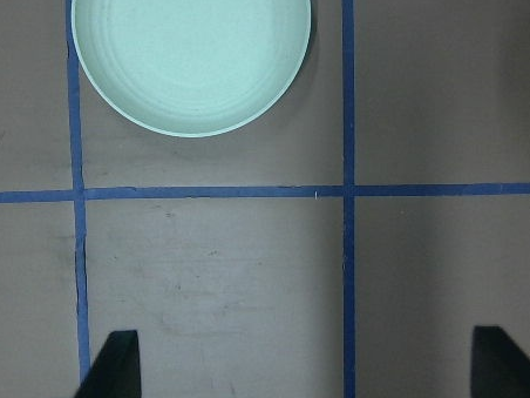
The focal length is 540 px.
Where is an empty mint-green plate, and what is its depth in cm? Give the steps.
Location: (190, 12)
Endpoints: (72, 15), (311, 15)
Span in the image = 311 − 72 = 239 px
Real span ≈ 20.0 cm
Depth = focal length × real span ÷ span in the image = 540 × 20.0 ÷ 239 = 45.2 cm
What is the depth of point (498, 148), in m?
0.469
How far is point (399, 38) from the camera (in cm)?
46.7
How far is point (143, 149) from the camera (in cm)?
48.4
